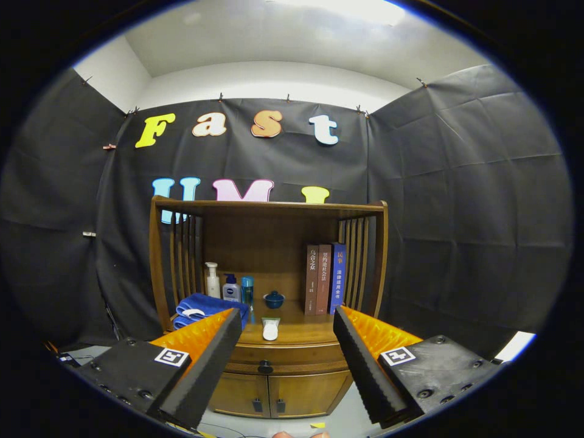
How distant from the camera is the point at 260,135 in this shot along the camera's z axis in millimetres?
1119

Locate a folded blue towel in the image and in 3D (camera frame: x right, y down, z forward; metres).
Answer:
(201,307), at (-0.241, 0.268, 0.443)

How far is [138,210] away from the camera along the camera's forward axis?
3.076 feet

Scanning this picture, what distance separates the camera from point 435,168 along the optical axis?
2.512 ft

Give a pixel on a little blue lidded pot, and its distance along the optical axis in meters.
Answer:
(274, 298), 0.608 meters

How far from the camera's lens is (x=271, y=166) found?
3.615 feet

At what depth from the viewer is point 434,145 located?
764mm

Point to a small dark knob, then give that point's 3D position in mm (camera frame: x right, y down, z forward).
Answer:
(265, 367), at (-62, 408, 348)

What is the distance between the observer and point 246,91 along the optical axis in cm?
121.0

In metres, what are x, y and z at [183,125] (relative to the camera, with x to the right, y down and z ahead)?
(-0.718, -0.728, 1.051)

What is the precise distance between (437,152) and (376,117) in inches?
26.68

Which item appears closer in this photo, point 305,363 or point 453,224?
point 305,363

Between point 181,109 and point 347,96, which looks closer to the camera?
point 181,109

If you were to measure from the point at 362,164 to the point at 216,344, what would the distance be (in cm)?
132.3

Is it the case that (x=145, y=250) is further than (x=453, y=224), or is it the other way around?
(x=145, y=250)

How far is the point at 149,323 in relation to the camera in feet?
2.971

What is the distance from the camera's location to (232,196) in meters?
1.048

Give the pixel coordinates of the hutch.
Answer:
(268, 210)

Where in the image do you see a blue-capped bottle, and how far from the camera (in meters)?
(231, 288), 0.599 meters

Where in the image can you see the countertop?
(302, 333)

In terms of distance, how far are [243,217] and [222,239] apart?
0.127 meters

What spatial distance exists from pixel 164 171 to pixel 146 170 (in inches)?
5.65

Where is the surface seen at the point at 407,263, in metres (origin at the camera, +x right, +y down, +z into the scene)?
(0.589, 0.254, 0.872)
